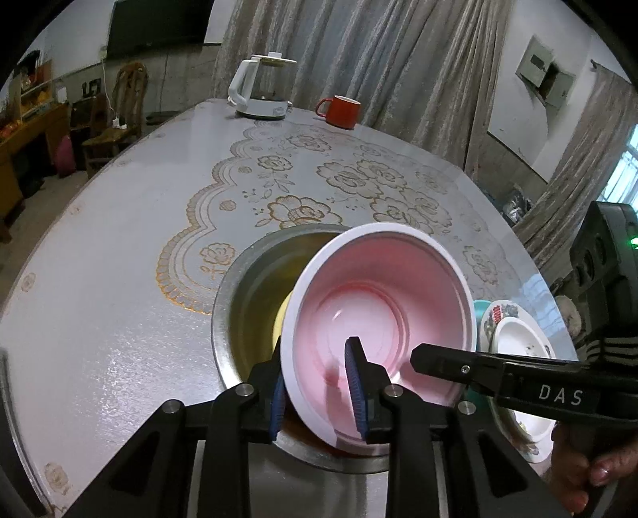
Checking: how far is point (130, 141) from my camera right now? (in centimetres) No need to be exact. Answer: ~140 cm
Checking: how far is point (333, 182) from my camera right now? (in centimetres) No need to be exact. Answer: ~36 cm
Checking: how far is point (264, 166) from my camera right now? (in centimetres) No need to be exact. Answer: ~34 cm
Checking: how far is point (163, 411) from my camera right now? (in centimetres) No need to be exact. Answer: ~6 cm
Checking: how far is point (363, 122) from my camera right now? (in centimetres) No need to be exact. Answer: ~157 cm
